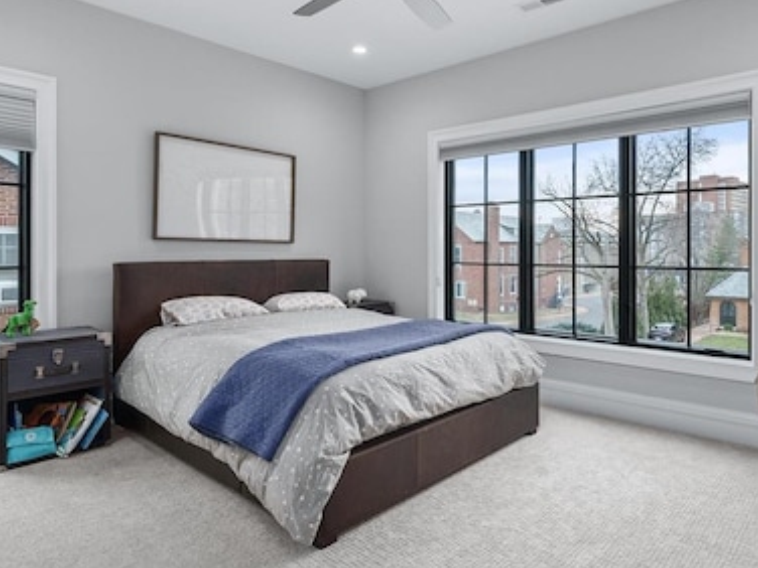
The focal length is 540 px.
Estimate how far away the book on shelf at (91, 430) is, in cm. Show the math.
Endpoints: (106, 408), (78, 451)
Physical size ≈ 29.5 cm
Apparent size = √((106 - 78)² + (451 - 408)²) = 51 px
Depth = focal length · physical size / apparent size = 540 · 29.5 / 51 = 312.4 cm
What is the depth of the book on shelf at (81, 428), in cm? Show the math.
Endpoints: (96, 397), (57, 455)
Physical size ≈ 40.1 cm
Apparent size = √((96 - 57)² + (455 - 397)²) = 70 px
Depth = focal length · physical size / apparent size = 540 · 40.1 / 70 = 309.3 cm
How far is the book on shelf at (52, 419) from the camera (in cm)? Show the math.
Endpoints: (22, 412), (65, 433)
Physical size ≈ 27.4 cm
Apparent size = √((65 - 22)² + (433 - 412)²) = 48 px
Depth = focal length · physical size / apparent size = 540 · 27.4 / 48 = 308.2 cm
